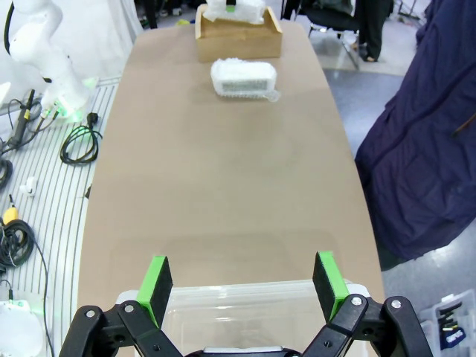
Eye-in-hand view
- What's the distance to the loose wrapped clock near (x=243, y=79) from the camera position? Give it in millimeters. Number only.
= 601
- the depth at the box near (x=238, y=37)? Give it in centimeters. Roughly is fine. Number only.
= 67
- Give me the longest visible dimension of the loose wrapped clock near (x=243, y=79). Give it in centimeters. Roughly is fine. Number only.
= 16
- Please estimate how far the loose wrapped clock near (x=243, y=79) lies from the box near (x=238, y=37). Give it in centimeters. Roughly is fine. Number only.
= 18
